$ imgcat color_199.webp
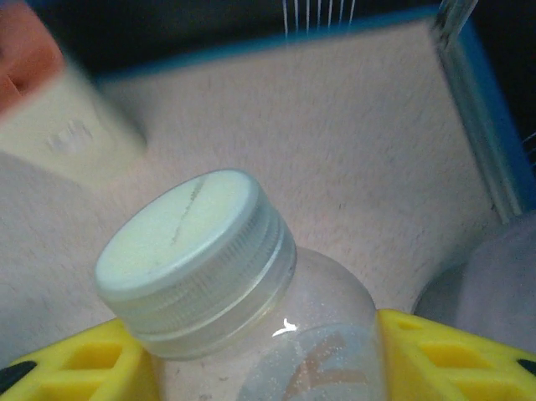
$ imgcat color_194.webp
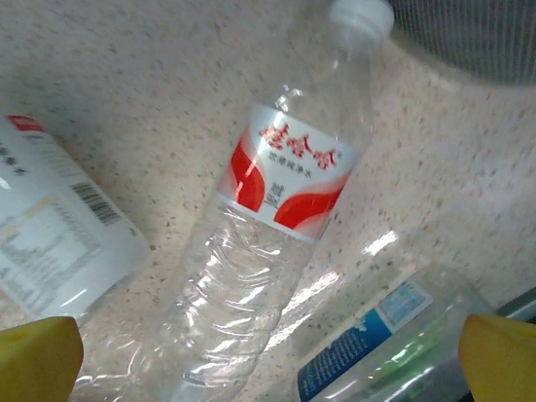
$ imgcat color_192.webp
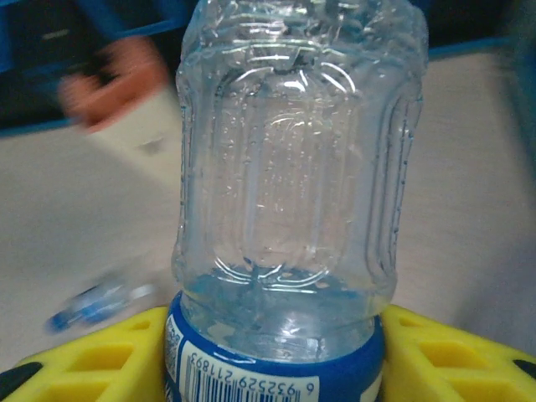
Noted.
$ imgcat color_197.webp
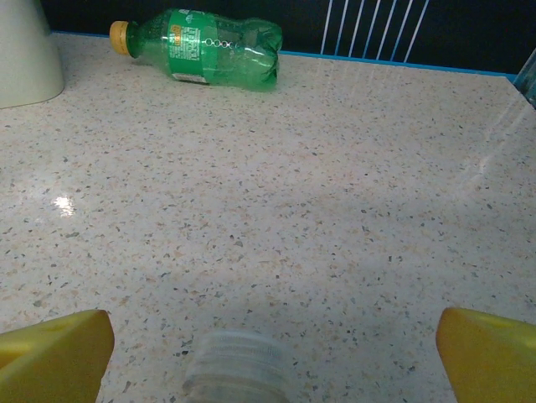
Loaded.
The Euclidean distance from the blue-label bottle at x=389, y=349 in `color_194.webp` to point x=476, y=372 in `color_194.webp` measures 115mm.
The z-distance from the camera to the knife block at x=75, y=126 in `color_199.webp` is 381mm.
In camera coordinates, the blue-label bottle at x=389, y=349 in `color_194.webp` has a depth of 197mm.
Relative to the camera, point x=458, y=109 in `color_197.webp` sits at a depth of 337mm.
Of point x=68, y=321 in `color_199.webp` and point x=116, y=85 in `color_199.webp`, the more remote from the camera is point x=116, y=85 in `color_199.webp`.
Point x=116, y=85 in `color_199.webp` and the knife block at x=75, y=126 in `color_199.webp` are 218mm apart.
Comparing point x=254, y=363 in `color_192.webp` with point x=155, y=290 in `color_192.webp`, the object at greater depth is point x=155, y=290 in `color_192.webp`.
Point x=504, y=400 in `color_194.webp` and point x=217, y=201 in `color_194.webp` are 131mm apart.
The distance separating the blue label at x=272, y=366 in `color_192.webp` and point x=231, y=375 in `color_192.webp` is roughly 8mm.
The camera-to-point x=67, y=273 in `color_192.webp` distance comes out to 592mm.
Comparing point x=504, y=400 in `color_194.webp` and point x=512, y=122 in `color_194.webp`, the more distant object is point x=512, y=122 in `color_194.webp`.
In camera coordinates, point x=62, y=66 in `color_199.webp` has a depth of 328mm.
